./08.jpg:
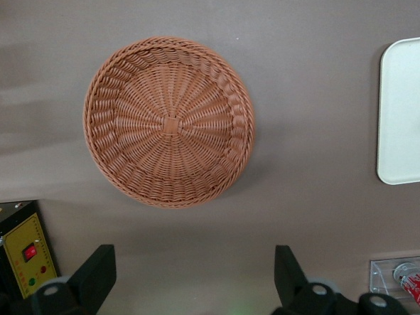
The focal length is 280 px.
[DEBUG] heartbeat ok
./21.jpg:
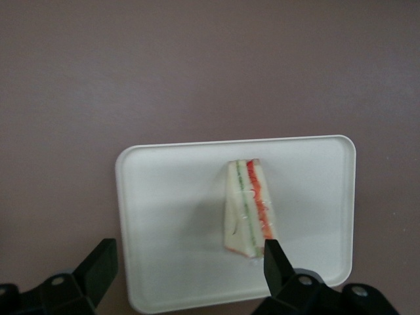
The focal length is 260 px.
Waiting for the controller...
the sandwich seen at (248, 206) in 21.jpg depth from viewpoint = 35.2 cm
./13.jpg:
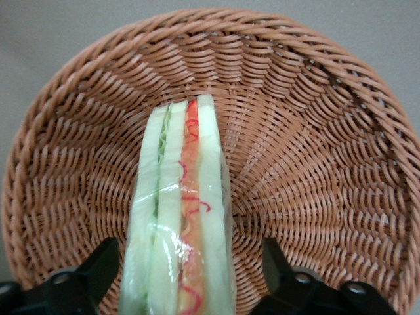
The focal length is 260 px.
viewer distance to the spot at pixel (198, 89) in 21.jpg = 37.3 cm
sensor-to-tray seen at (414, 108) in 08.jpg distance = 49.1 cm
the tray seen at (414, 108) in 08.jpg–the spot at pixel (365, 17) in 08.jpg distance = 18.5 cm
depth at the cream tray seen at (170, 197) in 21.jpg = 38.4 cm
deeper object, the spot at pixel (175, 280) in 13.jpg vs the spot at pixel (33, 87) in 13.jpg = the spot at pixel (33, 87) in 13.jpg
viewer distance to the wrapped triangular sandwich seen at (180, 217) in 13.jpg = 12.6 cm
